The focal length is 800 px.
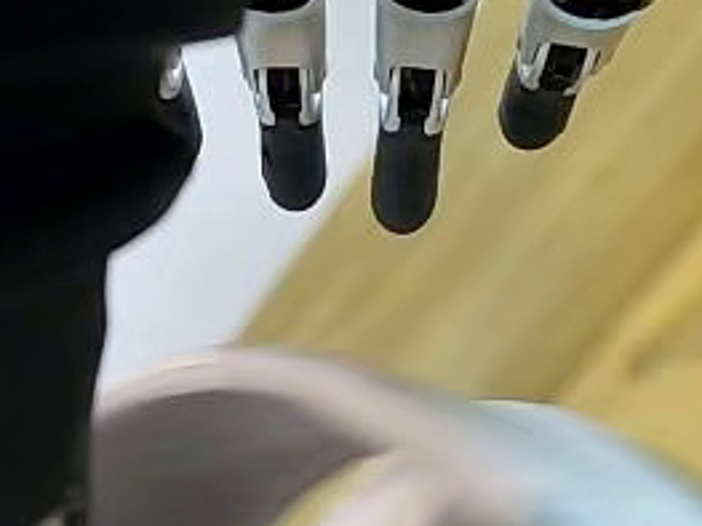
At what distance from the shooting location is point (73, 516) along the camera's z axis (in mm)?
68

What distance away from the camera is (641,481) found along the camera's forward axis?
0.362 ft

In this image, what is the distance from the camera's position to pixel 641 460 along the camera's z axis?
11.9 centimetres

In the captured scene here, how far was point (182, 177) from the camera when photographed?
6.4 centimetres

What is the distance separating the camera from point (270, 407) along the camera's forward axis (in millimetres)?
109

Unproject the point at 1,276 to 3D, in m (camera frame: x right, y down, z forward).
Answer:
(-0.023, 0.001, 0.052)

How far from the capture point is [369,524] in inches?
4.68

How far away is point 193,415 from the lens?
107mm

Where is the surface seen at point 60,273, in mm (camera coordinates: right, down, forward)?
(-20, 1, 56)

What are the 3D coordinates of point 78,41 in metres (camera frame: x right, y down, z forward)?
(-0.017, -0.014, 0.050)

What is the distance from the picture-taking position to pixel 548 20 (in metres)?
0.118

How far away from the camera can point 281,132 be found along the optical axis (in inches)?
5.22
